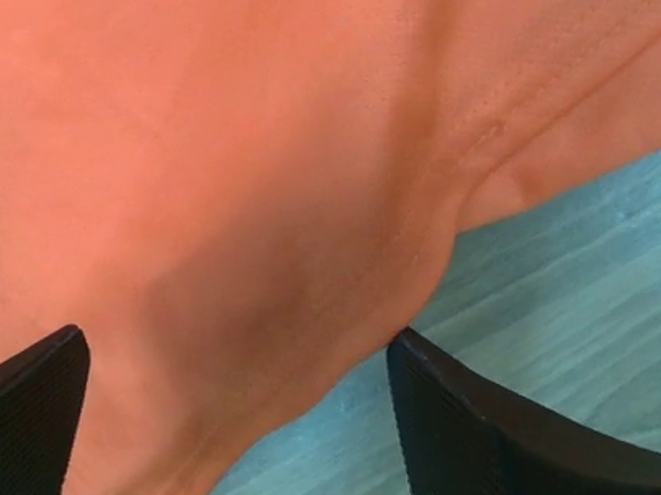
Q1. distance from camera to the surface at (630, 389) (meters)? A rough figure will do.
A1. 0.17 m

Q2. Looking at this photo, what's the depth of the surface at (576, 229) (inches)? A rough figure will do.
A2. 6 in

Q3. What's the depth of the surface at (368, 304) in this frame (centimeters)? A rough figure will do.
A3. 17 cm

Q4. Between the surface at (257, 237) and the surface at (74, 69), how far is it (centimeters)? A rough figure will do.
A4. 7 cm

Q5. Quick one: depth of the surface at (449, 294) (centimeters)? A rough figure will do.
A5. 17 cm

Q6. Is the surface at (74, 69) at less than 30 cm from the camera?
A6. yes

